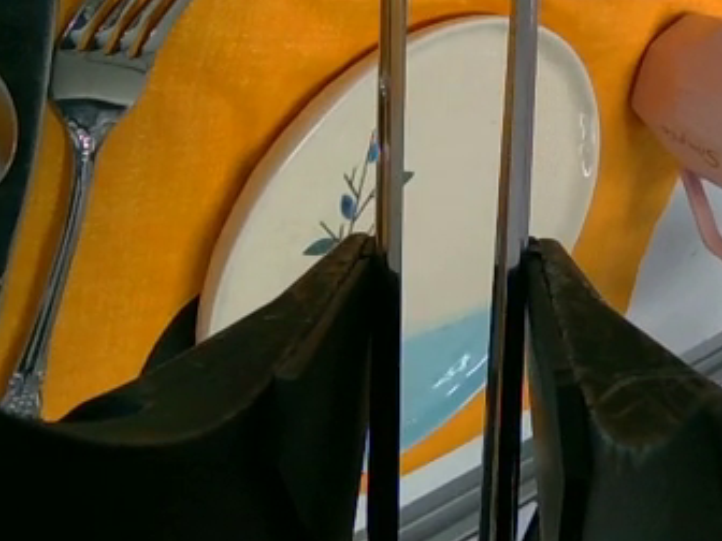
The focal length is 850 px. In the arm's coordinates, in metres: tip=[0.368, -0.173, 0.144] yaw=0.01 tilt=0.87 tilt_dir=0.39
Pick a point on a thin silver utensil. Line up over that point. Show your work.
Thin silver utensil: pixel (108, 46)
Going straight down, the gripper lands at: (123, 51)
Error right in the image ~ -0.003 m
Error up in the image ~ 0.003 m
Image right, in the arm's axes = (cos(yaw), sin(yaw)) = (cos(0.01), sin(0.01)) = (1.000, 0.010)
Image up, in the arm's axes = (-sin(yaw), cos(yaw)) = (-0.010, 1.000)
Move = error right * image right + error up * image up = -0.003 * (1.000, 0.010) + 0.003 * (-0.010, 1.000) = (-0.003, 0.003) m
Goal = tip + move = (0.368, -0.173) + (-0.003, 0.003) = (0.365, -0.170) m
Length of the move = sqrt((-0.003)**2 + 0.003**2) = 0.004 m
Already lined up (within 0.02 m)? 0.004 < 0.02, so yes
